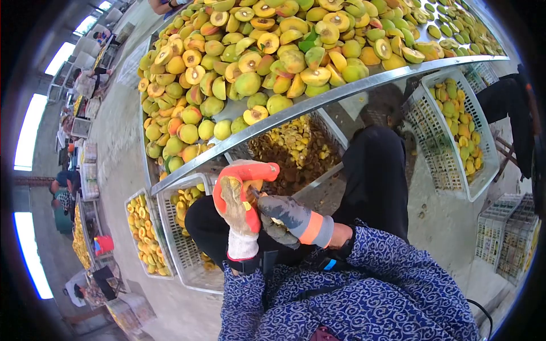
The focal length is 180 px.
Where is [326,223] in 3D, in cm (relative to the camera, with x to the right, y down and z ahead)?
(7.8, 7.9, 27.5)

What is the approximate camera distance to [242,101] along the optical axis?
18.09 inches

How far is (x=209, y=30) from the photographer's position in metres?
0.332

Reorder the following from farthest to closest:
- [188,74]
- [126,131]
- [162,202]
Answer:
[126,131] → [162,202] → [188,74]

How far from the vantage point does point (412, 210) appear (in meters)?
0.658

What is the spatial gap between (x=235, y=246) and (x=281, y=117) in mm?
281

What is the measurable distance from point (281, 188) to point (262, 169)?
19.10 inches

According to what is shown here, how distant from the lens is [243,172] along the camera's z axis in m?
0.247

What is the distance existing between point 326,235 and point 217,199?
0.186 m

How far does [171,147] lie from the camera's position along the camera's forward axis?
0.455 m

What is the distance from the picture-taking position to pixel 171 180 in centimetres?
44.5

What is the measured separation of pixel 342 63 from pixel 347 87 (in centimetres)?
7.0

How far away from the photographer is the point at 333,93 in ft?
1.112

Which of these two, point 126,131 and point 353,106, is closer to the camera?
point 353,106

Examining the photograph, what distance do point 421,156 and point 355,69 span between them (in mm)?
616

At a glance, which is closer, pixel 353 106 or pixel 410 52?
pixel 410 52

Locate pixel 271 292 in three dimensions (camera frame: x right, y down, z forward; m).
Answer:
(-0.018, 0.283, 0.355)

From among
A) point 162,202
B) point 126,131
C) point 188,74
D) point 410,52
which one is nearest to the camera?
point 410,52

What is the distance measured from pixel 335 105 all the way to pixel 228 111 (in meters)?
0.536

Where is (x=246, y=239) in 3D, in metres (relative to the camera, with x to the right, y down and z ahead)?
(-0.058, 0.112, 0.290)

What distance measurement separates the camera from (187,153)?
1.513 feet

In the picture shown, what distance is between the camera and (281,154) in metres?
0.752
